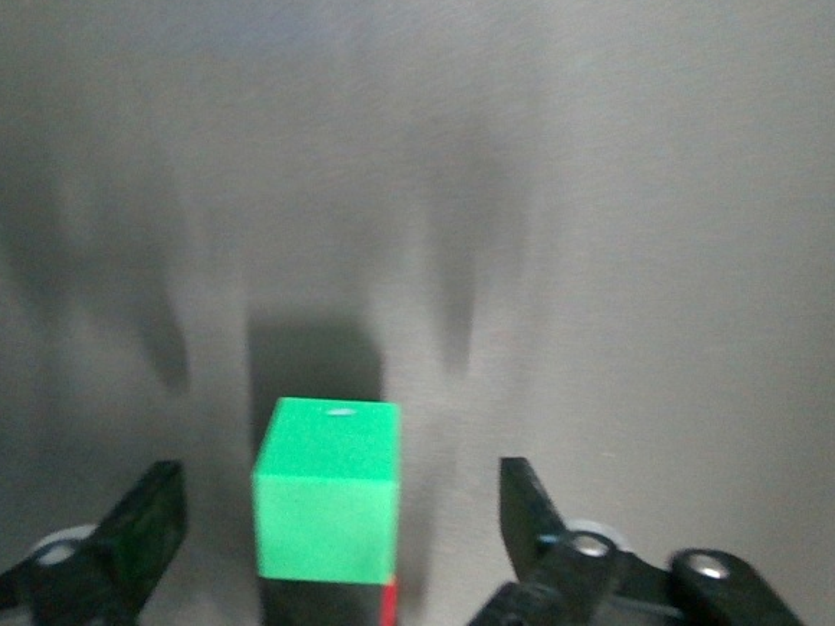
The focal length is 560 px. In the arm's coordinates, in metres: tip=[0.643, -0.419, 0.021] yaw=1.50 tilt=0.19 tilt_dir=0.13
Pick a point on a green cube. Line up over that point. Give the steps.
Green cube: at (327, 485)
Spot straight below the gripper: (343, 497)
Offset right in the picture ~ -0.003 m
Offset up in the picture ~ 0.019 m
Picture right, in the arm's axes = (cos(yaw), sin(yaw)) = (cos(1.50), sin(1.50)) = (0.071, 0.997)
Picture up, in the arm's axes = (-sin(yaw), cos(yaw)) = (-0.997, 0.071)
Move = offset right * picture right + offset up * picture up = -0.003 * (0.071, 0.997) + 0.019 * (-0.997, 0.071) = (-0.019, -0.002) m
New position = tip + move = (0.643, -0.419) + (-0.019, -0.002) = (0.624, -0.421) m
Distance to move = sqrt((-0.019)**2 + (-0.002)**2) = 0.019 m
Lined up already (within 0.02 m)? 0.019 < 0.02, so yes
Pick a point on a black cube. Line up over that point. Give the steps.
Black cube: at (324, 605)
Spot straight below the gripper: (343, 497)
Offset right in the picture ~ -0.010 m
Offset up in the picture ~ -0.067 m
Picture right, in the arm's axes = (cos(yaw), sin(yaw)) = (cos(1.50), sin(1.50)) = (0.071, 0.997)
Picture up, in the arm's axes = (-sin(yaw), cos(yaw)) = (-0.997, 0.071)
Move = offset right * picture right + offset up * picture up = -0.010 * (0.071, 0.997) + (-0.067) * (-0.997, 0.071) = (0.066, -0.015) m
New position = tip + move = (0.643, -0.419) + (0.066, -0.015) = (0.709, -0.434) m
Distance to move = sqrt(0.066**2 + (-0.015)**2) = 0.068 m
Lined up already (within 0.02 m)? 0.068 >= 0.02, so no
